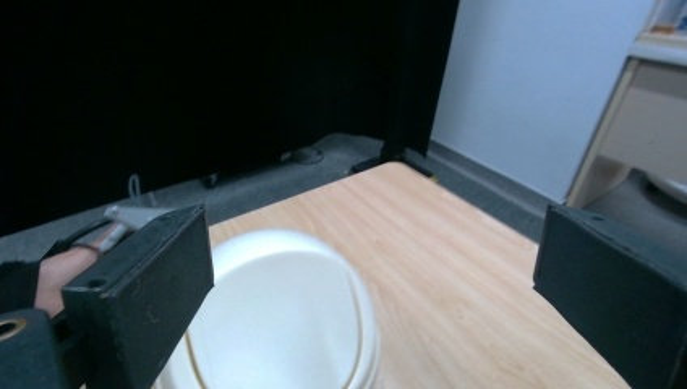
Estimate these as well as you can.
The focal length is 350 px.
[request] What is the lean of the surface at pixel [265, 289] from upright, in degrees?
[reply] ~31°.
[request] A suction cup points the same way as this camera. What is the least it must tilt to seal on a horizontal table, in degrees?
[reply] ~55°.
